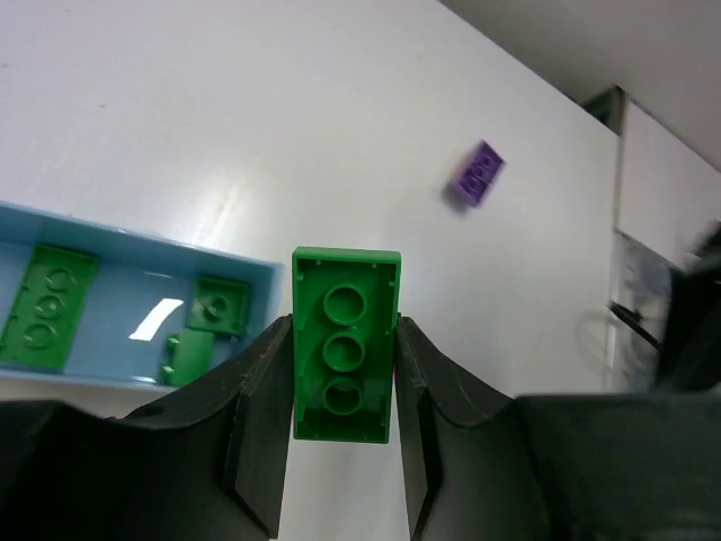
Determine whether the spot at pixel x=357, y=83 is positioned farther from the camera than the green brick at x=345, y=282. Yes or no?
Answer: yes
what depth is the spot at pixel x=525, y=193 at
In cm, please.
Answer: The camera is 45.5 centimetres from the spot at pixel x=525, y=193.
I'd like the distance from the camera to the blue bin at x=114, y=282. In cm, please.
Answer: Close to 26.6 centimetres.
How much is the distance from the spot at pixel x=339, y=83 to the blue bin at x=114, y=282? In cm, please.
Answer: They're about 23.9 centimetres apart.
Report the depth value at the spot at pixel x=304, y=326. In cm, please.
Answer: Approximately 13.9 centimetres.
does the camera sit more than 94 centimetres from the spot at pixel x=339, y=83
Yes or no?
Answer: no
